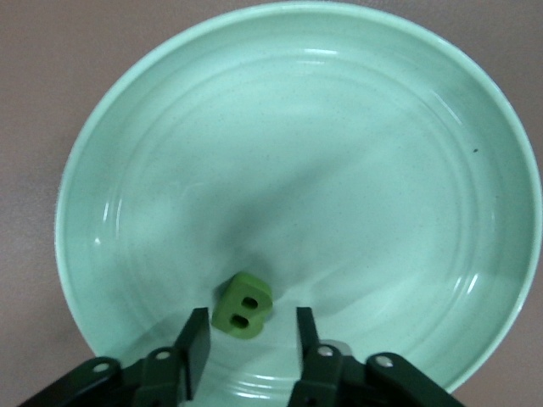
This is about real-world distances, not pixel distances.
measured distance the spot at column 85, row 129 to the spot at column 48, row 149	1.7 inches.
distance camera to the spot at column 85, row 129	4.6 inches.
sensor-to-spot at column 437, row 44 distance	4.3 inches.
straight-line distance the spot at column 437, row 44 to the spot at column 405, row 306	4.8 inches.
the spot at column 521, row 298 observed depth	5.6 inches.
